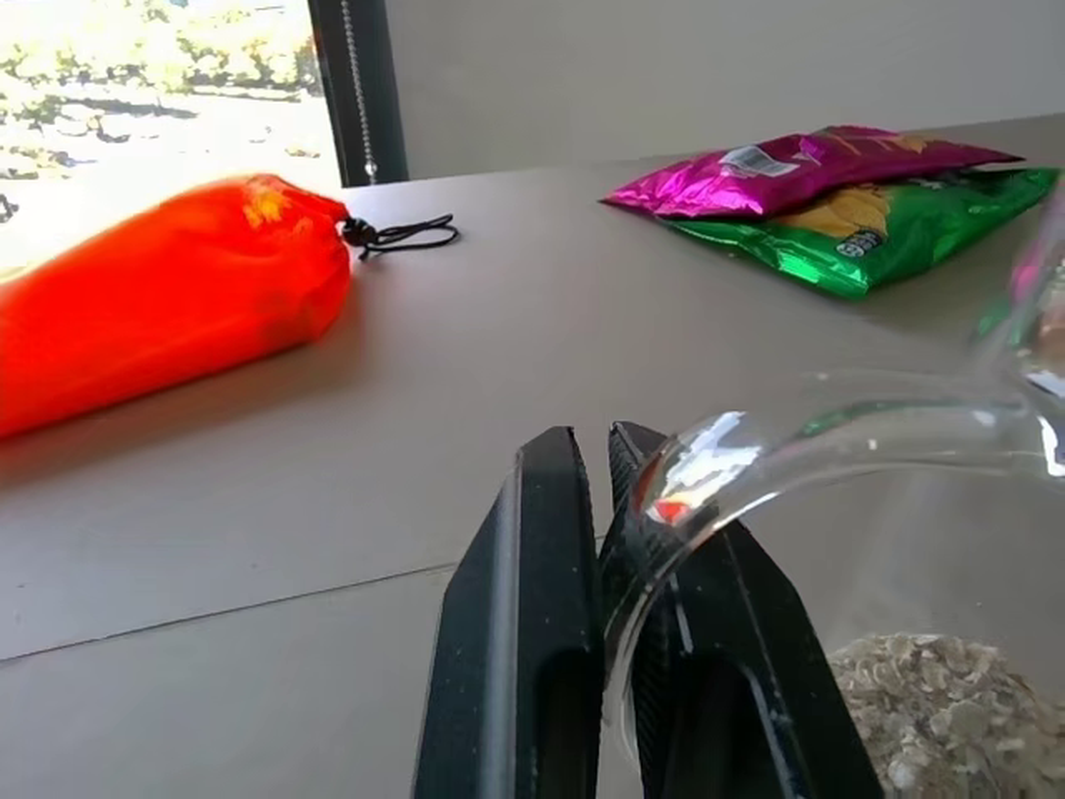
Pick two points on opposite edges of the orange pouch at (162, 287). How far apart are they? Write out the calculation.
Actual size ≈ 7.2 cm
Endpoints: (140, 214), (190, 378)
Size in the image = √((190 − 140)² + (378 − 214)²) = 171 px
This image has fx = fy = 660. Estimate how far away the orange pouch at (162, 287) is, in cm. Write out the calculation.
Distance from the camera = focal length × actual size / size in the image = 660 × 7.2 / 171 = 27.8 cm
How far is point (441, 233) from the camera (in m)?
0.415
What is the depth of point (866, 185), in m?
0.356
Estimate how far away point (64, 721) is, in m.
0.152
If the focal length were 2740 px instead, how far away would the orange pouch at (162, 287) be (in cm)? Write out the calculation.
Distance from the camera = focal length × actual size / size in the image = 2740 × 7.2 / 171 = 115.4 cm
